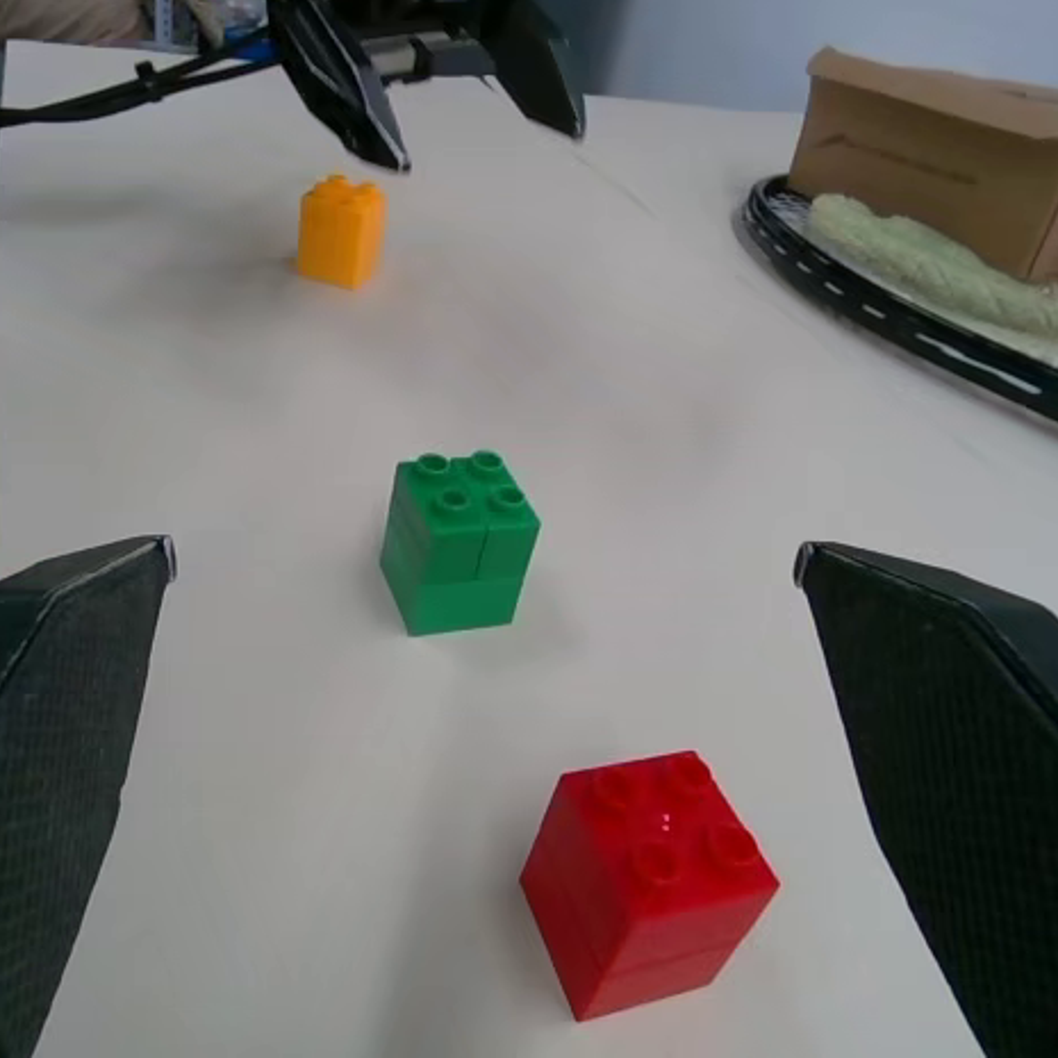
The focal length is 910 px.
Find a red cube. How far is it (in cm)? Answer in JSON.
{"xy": [649, 881], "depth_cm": 14.1}
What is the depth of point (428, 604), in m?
0.23
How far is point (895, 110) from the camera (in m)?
0.53
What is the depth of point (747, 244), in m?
0.54
